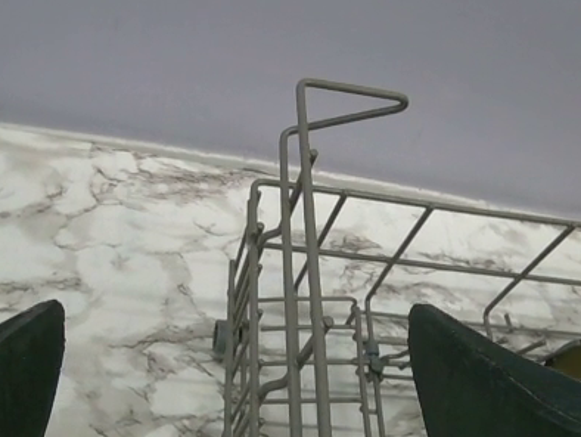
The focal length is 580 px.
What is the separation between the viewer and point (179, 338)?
0.466 meters

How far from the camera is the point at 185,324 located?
47.6cm

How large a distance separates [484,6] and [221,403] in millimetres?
388

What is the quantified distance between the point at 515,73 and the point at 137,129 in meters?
0.366

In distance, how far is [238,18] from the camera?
499 mm

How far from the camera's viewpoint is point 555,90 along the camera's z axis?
0.559m

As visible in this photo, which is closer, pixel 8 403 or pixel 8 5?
pixel 8 403

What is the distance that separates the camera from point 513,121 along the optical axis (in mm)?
587

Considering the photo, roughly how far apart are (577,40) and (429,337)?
1.577 ft

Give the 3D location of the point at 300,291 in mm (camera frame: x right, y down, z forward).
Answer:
(8, 67, 525)

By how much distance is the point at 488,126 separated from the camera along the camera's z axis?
0.590 meters

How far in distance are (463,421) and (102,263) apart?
1.417 ft

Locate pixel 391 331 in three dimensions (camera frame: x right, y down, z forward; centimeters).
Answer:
(9.0, 10.2, 52.1)

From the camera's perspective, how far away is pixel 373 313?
1.728 feet

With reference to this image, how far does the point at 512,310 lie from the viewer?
1.872ft

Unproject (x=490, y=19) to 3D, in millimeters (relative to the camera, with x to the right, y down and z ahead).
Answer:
(169, -168, 504)

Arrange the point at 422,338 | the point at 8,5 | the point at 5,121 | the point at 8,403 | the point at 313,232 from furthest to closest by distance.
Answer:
the point at 5,121 → the point at 8,5 → the point at 313,232 → the point at 422,338 → the point at 8,403

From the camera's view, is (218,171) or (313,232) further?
(218,171)

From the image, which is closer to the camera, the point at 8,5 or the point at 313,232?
the point at 313,232

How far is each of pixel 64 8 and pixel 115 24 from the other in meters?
0.044

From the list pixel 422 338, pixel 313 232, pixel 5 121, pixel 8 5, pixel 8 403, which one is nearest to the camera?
pixel 8 403

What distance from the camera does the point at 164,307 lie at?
480mm

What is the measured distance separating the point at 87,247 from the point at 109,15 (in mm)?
200
